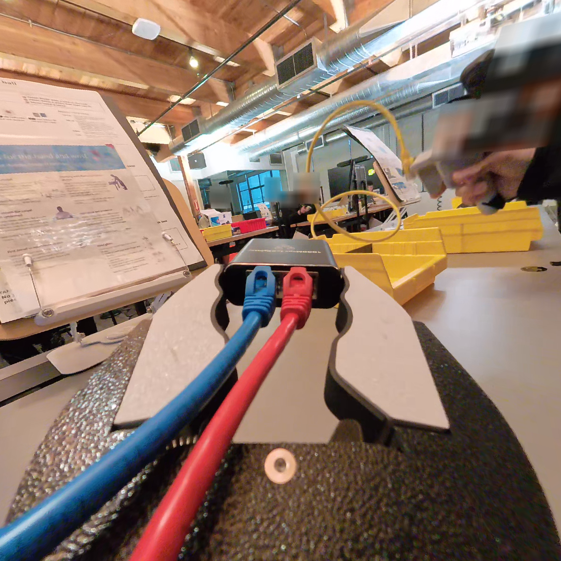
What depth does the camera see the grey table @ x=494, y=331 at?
The camera is 30.4 centimeters from the grey table @ x=494, y=331.
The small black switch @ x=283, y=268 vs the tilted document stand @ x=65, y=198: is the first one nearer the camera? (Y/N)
Y
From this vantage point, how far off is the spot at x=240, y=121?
Roughly 483.7 centimeters.
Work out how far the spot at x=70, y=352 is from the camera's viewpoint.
Its depth is about 46.1 centimeters.
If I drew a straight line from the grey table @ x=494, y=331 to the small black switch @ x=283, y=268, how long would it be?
My estimate is 32.1 centimeters.
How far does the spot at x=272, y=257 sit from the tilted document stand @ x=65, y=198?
Estimated: 45.5 centimeters.
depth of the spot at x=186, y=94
410.3 centimeters from the camera.
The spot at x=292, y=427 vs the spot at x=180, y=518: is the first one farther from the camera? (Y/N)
Y
